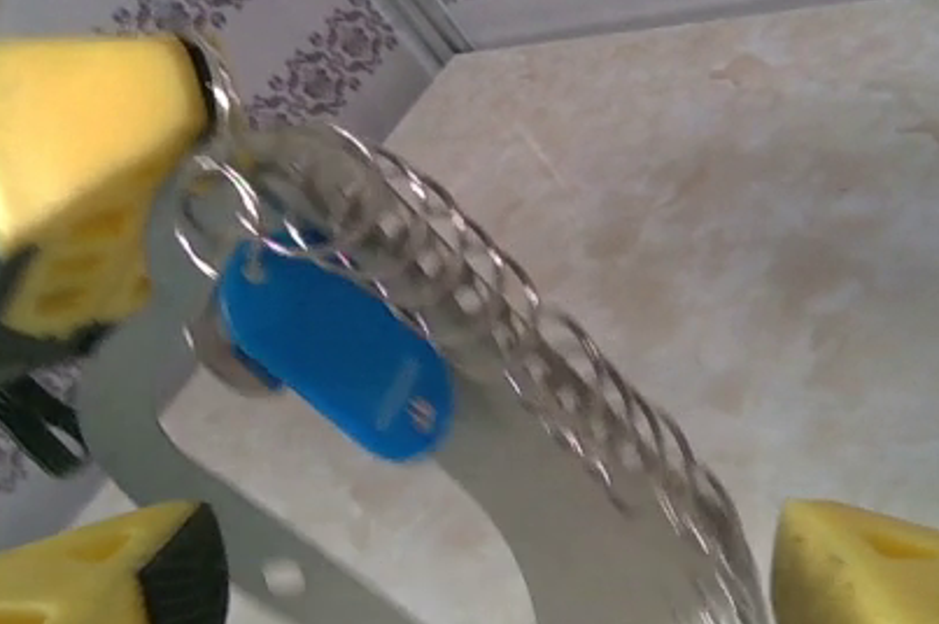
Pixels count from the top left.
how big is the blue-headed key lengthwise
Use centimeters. It comes to about 4.1 cm.
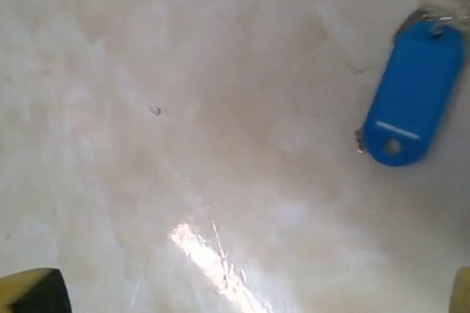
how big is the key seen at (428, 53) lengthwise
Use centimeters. It comes to about 4.9 cm.
